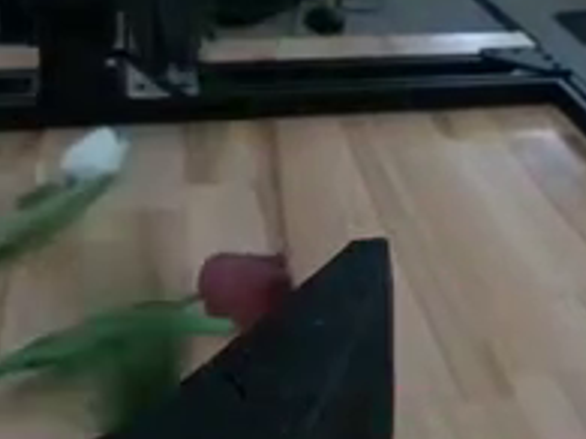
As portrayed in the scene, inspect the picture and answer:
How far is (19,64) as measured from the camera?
30.09 inches

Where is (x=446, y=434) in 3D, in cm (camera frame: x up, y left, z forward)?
(-9.0, -6.6, 42.0)

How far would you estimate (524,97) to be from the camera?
2.427ft

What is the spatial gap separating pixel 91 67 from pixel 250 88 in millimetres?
113

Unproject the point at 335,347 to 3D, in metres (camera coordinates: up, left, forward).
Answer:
(-0.010, -0.004, 0.079)

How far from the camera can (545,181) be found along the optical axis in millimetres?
625

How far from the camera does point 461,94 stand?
734 mm

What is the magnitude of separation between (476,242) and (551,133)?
17.5 centimetres

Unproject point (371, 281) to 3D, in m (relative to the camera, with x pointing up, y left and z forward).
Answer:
(-0.006, -0.008, 0.094)

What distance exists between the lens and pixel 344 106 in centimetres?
72.4

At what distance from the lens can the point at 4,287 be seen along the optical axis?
0.525m

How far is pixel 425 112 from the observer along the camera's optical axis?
72.5 centimetres

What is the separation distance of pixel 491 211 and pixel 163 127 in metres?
0.245

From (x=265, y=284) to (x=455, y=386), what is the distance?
105mm

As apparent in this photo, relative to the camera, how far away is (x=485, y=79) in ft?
2.462

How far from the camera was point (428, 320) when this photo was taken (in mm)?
492
